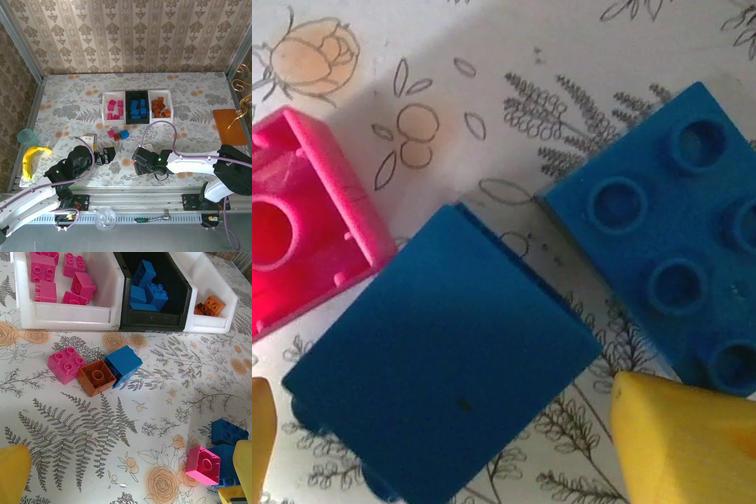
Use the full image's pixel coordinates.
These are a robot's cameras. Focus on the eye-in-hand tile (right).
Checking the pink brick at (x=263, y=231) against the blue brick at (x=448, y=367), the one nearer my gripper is the blue brick.
